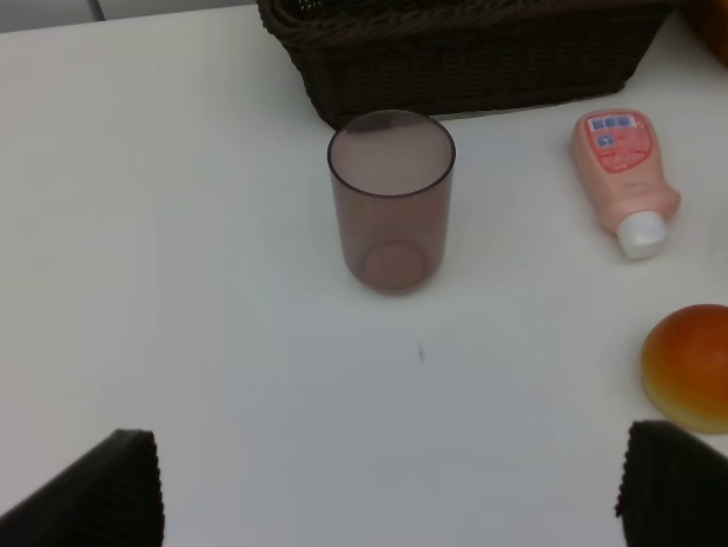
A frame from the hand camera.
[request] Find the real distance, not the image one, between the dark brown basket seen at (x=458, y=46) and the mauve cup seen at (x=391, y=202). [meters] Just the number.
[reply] 0.162
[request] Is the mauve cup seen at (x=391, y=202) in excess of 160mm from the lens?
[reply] Yep.
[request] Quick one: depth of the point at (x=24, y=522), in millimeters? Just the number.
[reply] 90
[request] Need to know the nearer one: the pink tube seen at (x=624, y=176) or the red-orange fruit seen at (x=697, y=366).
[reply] red-orange fruit
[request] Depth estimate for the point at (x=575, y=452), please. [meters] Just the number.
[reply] 0.371
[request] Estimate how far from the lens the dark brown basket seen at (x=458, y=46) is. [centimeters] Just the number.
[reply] 46.7
